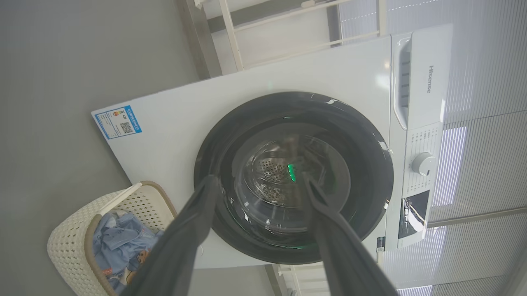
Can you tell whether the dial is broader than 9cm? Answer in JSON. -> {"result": false}
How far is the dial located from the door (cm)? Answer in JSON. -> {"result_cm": 12.6}
